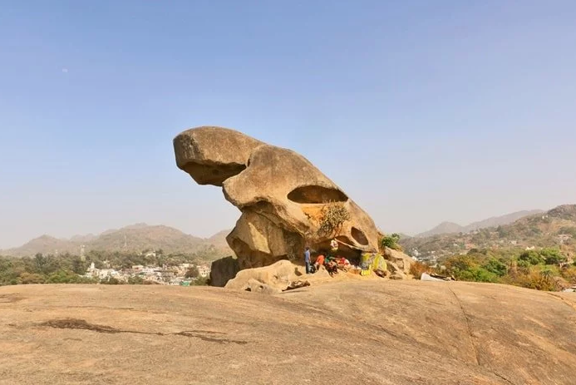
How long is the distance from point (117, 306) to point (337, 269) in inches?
444

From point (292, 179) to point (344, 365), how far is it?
13.0 meters

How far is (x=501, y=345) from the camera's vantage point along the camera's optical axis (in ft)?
25.9

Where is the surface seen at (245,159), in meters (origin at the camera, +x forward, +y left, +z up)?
(18.38, 1.83, 1.42)

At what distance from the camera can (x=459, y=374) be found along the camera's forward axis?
5879 millimetres

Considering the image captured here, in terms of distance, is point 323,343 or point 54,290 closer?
point 323,343

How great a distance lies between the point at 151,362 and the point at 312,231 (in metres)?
13.3

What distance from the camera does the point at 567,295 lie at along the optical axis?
12.4 meters

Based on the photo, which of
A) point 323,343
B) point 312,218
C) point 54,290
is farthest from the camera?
point 312,218

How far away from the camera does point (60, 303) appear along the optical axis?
685cm

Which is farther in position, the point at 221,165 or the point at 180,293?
the point at 221,165

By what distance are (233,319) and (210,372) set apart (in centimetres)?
219

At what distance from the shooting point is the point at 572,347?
8483mm

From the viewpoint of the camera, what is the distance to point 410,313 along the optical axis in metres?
8.57

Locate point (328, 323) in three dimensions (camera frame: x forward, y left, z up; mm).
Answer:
(7331, -690, -2234)

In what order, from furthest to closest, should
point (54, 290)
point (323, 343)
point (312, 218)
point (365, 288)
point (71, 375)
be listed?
point (312, 218) → point (365, 288) → point (54, 290) → point (323, 343) → point (71, 375)

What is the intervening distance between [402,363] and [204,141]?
45.7ft

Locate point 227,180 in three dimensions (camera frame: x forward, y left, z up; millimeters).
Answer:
(17122, 2432, 461)

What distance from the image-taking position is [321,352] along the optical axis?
5.66 m

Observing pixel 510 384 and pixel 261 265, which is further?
pixel 261 265

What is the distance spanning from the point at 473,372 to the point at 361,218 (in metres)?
13.5

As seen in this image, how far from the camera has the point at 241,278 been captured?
13.0 meters

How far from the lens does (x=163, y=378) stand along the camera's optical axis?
13.9 ft
